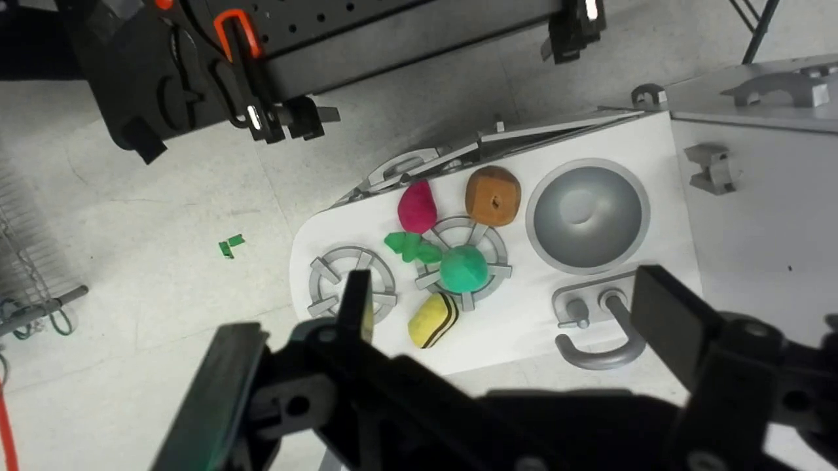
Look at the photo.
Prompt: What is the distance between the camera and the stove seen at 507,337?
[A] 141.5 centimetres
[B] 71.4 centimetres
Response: B

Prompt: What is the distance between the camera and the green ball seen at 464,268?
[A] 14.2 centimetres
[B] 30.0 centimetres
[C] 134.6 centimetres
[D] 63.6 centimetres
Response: D

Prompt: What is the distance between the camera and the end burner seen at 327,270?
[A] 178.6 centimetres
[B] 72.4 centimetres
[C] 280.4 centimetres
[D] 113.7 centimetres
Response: B

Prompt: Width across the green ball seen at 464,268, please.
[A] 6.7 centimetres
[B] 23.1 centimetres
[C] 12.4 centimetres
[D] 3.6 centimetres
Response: A

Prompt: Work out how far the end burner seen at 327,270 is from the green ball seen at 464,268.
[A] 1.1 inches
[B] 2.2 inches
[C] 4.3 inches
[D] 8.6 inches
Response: D

